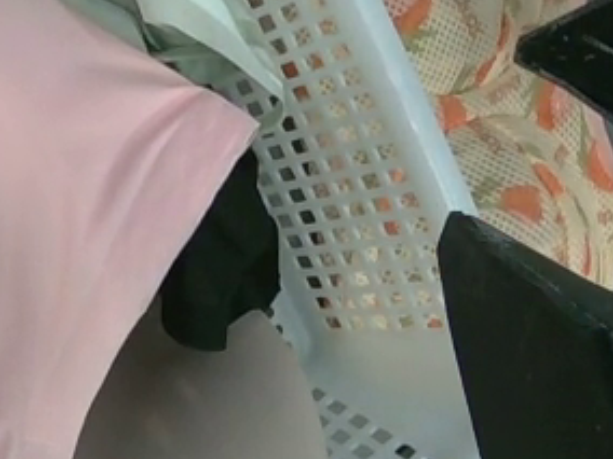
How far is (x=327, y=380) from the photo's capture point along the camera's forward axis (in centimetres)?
39.1

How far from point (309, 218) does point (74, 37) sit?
16.9 cm

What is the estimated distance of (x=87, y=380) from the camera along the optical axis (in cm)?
21.4

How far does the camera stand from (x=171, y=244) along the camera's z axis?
0.745ft

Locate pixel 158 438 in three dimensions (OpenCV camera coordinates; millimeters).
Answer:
(-49, 68, 281)

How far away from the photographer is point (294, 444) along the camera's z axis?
0.982 ft

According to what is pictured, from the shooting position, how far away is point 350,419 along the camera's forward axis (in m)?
0.368

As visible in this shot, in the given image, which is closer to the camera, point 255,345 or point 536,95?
point 255,345

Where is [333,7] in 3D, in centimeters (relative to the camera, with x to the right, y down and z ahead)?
(1.0, -8.0, 30.3)

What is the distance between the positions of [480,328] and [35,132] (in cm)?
12.3

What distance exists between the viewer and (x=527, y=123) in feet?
1.392

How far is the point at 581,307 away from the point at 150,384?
202 millimetres

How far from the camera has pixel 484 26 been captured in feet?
1.373

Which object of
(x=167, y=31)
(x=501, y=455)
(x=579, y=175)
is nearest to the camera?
(x=501, y=455)

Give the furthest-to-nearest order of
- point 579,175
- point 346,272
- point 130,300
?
point 579,175 > point 346,272 > point 130,300

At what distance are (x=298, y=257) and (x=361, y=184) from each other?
61mm

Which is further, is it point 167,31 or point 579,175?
point 579,175

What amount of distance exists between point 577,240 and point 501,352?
33.3 cm

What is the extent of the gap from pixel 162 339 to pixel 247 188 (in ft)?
0.219

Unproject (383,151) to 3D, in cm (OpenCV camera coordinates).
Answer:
(2.8, -3.0, 32.6)

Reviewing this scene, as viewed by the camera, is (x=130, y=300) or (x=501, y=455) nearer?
(x=501, y=455)

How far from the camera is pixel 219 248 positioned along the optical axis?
0.857 feet

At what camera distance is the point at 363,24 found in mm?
300
